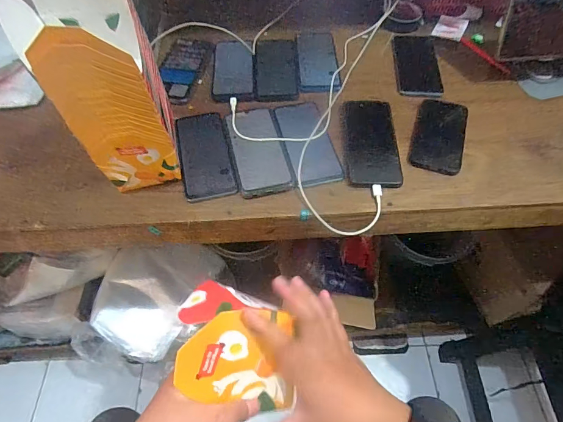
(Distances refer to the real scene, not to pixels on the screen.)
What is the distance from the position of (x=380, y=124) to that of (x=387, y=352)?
0.802m

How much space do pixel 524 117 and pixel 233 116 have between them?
466mm

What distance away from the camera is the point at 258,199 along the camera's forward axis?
1.657 feet

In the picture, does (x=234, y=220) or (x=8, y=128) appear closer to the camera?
(x=234, y=220)

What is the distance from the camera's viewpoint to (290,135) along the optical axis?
55.9cm

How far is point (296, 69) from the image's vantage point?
0.633 meters

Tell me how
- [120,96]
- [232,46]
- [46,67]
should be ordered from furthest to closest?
[232,46], [120,96], [46,67]

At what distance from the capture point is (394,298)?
1123mm

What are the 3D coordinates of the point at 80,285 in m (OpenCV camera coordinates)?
(-0.492, 0.181, 0.877)

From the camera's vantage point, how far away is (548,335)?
0.845 metres

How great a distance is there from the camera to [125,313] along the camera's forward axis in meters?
0.844

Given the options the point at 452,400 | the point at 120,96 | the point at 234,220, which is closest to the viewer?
the point at 120,96

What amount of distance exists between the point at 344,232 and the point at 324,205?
1.83 inches

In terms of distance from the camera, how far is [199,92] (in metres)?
0.600

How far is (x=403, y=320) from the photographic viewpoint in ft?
3.646

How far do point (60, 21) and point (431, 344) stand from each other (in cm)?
115.5

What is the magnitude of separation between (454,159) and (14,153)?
731mm

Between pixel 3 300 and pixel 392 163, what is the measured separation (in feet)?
3.166

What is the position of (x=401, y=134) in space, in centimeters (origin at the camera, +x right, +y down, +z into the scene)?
(18.7, -11.9, 56.0)

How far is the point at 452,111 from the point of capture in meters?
0.571

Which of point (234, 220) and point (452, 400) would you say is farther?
point (452, 400)

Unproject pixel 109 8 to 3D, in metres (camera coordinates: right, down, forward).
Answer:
(-0.185, -0.217, 0.386)

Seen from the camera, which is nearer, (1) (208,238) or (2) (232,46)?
(1) (208,238)
